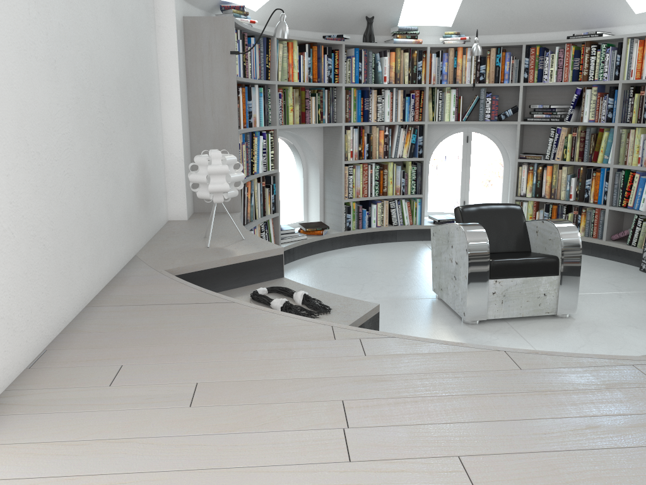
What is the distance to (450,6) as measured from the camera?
581 cm

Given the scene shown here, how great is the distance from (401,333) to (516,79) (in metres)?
3.27

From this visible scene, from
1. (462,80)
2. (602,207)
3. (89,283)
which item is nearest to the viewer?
(89,283)

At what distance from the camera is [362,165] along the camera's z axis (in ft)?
19.0

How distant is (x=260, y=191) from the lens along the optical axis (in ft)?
15.7

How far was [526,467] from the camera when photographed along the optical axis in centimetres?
121

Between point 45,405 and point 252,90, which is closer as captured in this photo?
point 45,405

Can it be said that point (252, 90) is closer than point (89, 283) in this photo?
No

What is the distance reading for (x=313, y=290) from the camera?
2.90 metres

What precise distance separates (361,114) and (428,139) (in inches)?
36.6

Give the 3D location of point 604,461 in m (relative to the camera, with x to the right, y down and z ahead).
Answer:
(0.62, 0.52, 1.23)

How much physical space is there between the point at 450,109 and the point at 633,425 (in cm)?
485

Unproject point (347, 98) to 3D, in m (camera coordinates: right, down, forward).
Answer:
(0.24, -1.27, 5.60)

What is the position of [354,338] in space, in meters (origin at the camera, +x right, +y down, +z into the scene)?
(0.11, 0.38, 1.88)

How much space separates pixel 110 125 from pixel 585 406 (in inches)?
86.8

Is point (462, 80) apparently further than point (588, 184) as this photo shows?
Yes

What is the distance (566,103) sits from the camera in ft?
18.7

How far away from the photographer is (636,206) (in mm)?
5066

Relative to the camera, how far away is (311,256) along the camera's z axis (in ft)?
18.1

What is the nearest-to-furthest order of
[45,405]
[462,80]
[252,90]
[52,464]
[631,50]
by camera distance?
1. [52,464]
2. [45,405]
3. [252,90]
4. [631,50]
5. [462,80]

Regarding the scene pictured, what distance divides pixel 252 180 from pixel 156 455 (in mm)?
3545

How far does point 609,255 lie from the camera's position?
17.5 feet

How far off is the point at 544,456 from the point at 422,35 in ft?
17.7
